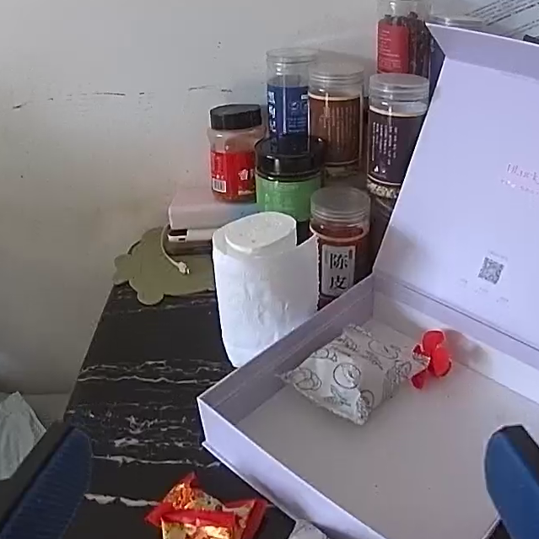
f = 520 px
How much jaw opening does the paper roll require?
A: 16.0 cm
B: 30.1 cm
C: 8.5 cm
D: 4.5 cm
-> C
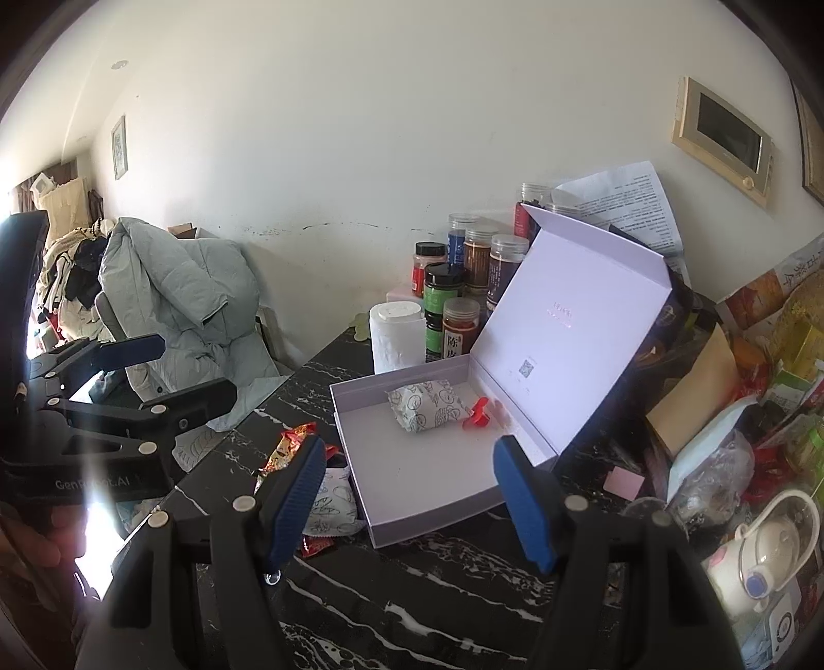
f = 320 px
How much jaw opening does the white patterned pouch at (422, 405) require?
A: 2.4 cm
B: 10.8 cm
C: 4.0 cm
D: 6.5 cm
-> D
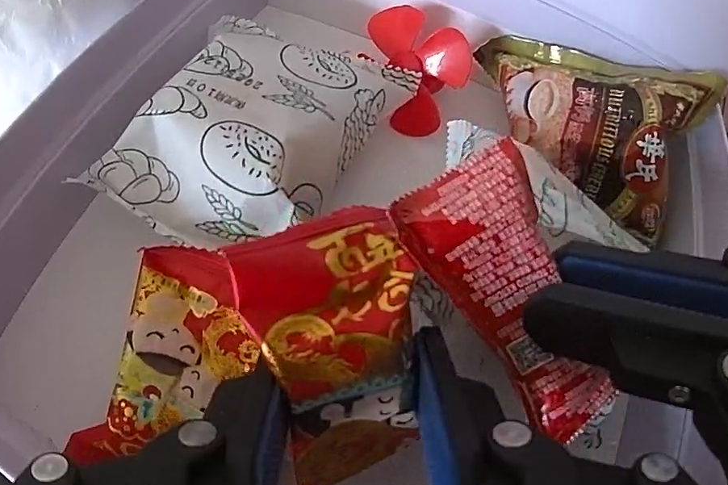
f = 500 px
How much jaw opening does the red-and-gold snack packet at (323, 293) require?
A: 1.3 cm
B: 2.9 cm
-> B
